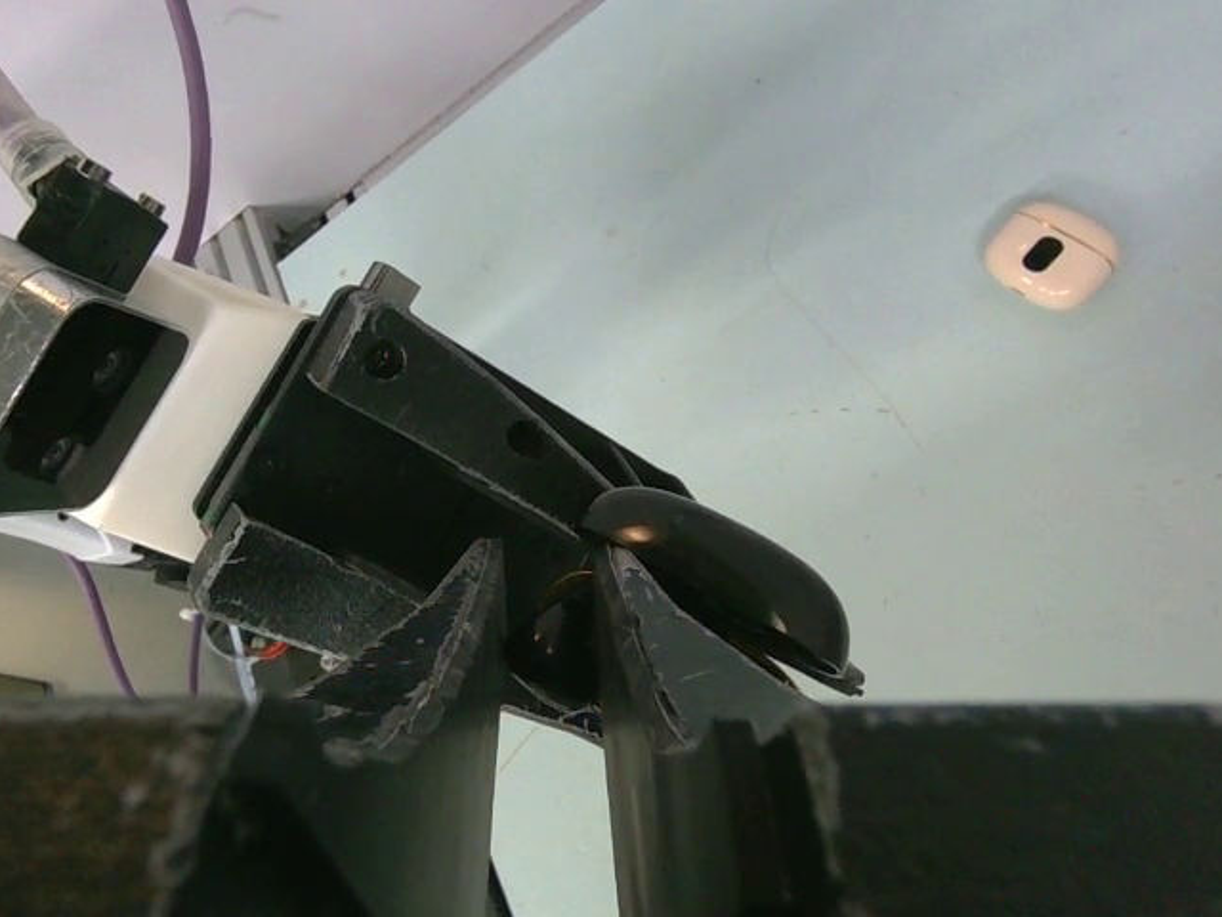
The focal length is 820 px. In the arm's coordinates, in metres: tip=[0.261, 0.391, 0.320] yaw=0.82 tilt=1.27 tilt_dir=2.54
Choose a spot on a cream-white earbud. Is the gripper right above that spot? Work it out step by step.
Cream-white earbud: at (1051, 255)
Spot straight below the gripper: (807, 685)
Gap right in the image ~ 0.137 m
Gap up in the image ~ 0.192 m
Image right, in the arm's axes = (cos(yaw), sin(yaw)) = (cos(0.82), sin(0.82)) = (0.682, 0.731)
Image up, in the arm's axes = (-sin(yaw), cos(yaw)) = (-0.731, 0.682)
Move = gap right * image right + gap up * image up = 0.137 * (0.682, 0.731) + 0.192 * (-0.731, 0.682) = (-0.047, 0.231) m
Goal = tip + move = (0.261, 0.391) + (-0.047, 0.231) = (0.214, 0.622) m
Length of the move = sqrt((-0.047)**2 + 0.231**2) = 0.236 m
Lined up (within 0.02 m)? 0.236 >= 0.02, so no
